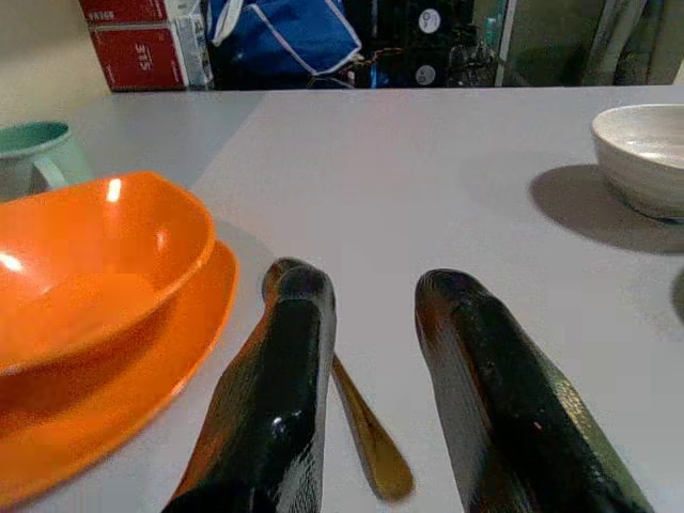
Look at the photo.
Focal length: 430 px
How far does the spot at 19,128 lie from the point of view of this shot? approximately 385 millimetres
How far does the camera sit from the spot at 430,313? approximately 94 millimetres
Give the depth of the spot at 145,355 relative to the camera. approximately 253 millimetres
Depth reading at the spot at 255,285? approximately 309 millimetres
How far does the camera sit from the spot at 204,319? approximately 266 millimetres
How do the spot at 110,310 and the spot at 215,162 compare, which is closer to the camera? the spot at 110,310
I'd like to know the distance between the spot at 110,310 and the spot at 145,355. approximately 52 millimetres
